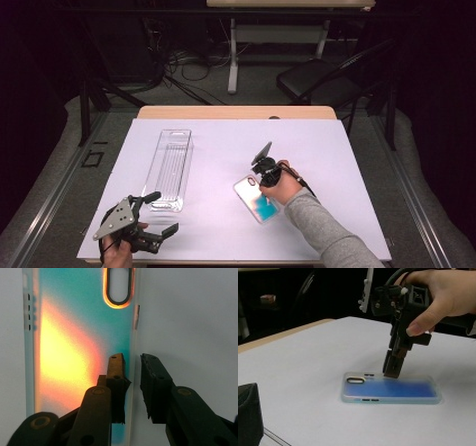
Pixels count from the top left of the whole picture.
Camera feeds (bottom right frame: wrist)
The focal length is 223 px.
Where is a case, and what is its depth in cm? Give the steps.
Pixel: (390, 390)
Endpoints: (343, 387), (437, 391)
Span in pixels = √((437 - 343)² + (391 - 387)²) = 94 px
Physical span ≈ 14.8 cm
Depth = focal length · physical span / span in pixels = 223 · 14.8 / 94 = 35.1 cm
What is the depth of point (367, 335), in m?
0.575
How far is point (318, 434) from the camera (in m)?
0.267
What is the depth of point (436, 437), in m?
0.265
